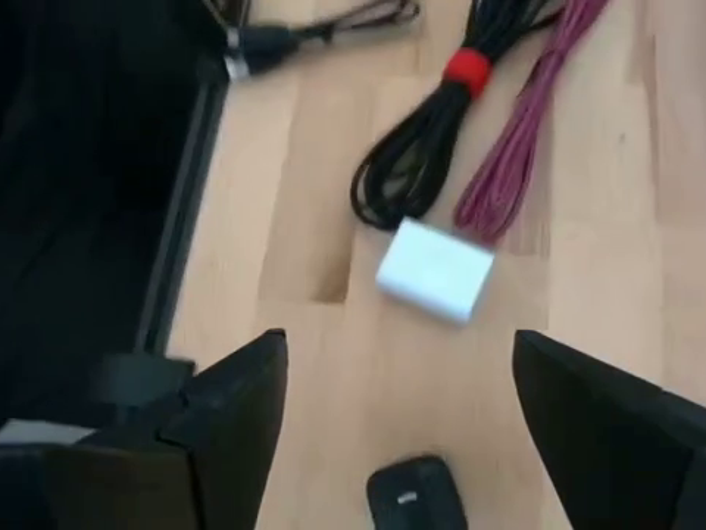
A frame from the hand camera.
For the fingertips to be even with the tiny white block, the arm must advance 10 centimeters.
The tiny black cube sits 9 centimeters from the gripper's fingertips.
The tiny white block lies to the gripper's right.
